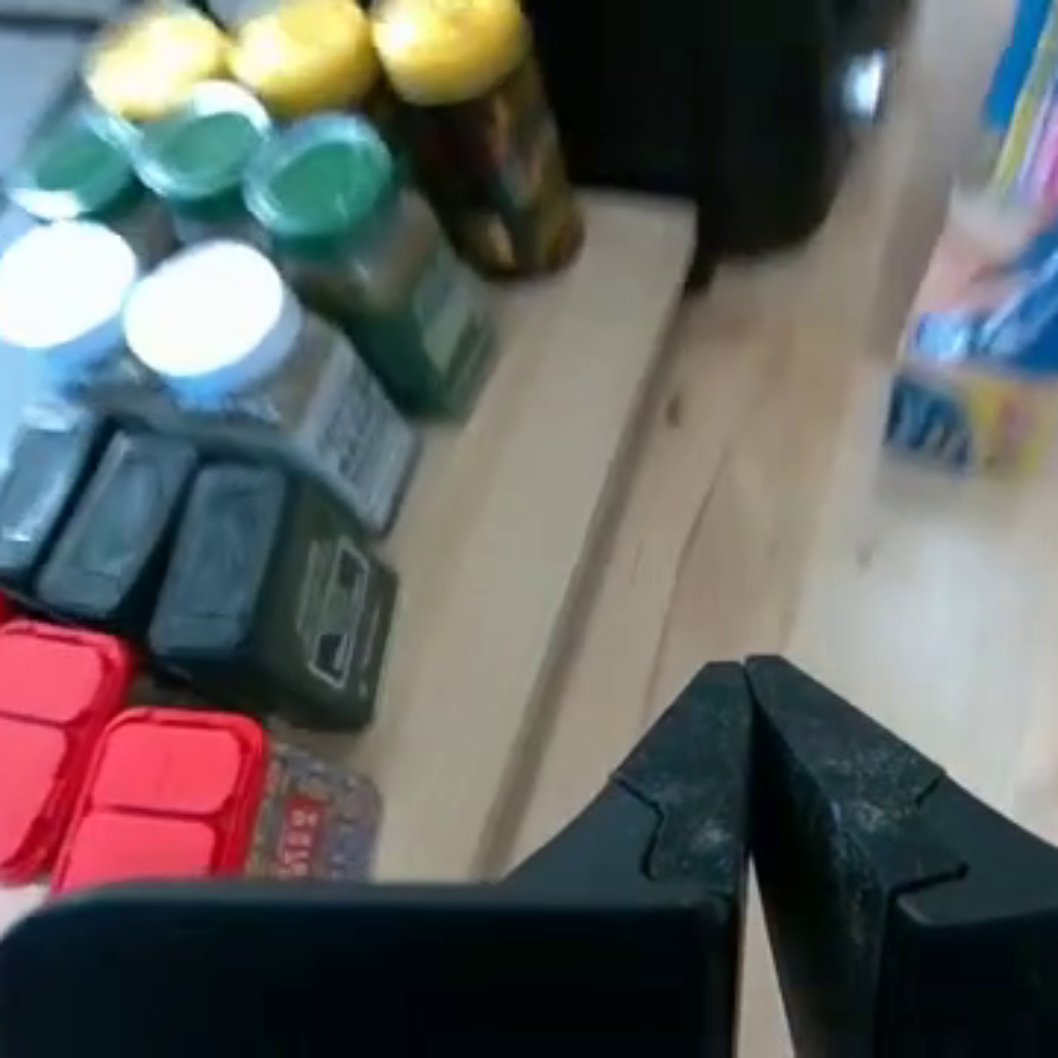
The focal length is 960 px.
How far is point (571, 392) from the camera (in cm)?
36.0
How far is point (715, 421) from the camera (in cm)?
39.6
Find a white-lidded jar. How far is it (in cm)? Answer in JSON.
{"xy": [274, 386], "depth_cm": 27.1}
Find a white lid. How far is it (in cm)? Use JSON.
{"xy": [210, 321], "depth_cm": 25.8}
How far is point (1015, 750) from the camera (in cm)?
32.3
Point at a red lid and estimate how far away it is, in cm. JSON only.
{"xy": [177, 768], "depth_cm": 22.8}
